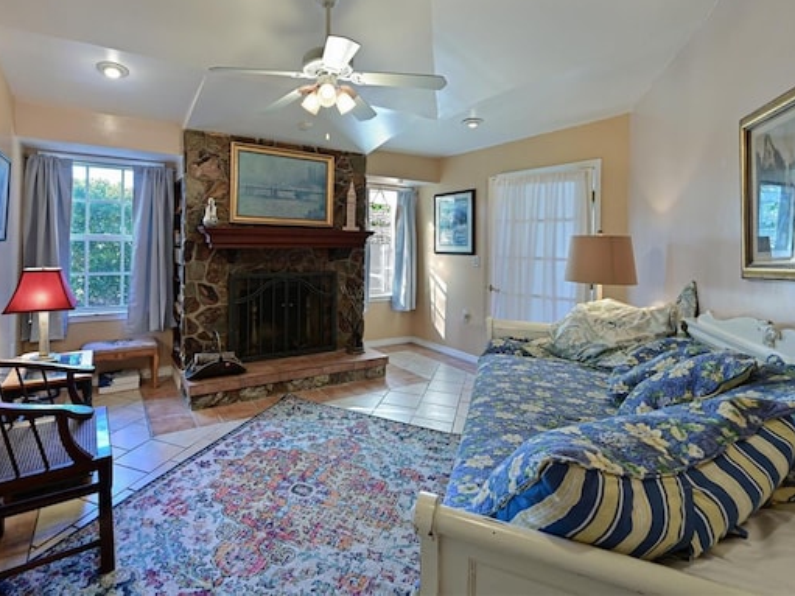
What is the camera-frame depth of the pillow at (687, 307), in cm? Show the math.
Opposite edges: (685, 284), (685, 331)
Real span across the line of sight ≈ 27.7 cm
Apparent span = 331 − 284 = 47 px
Focal length ≈ 410 px
Depth = focal length × real span / apparent span = 410 × 27.7 / 47 = 241.6 cm
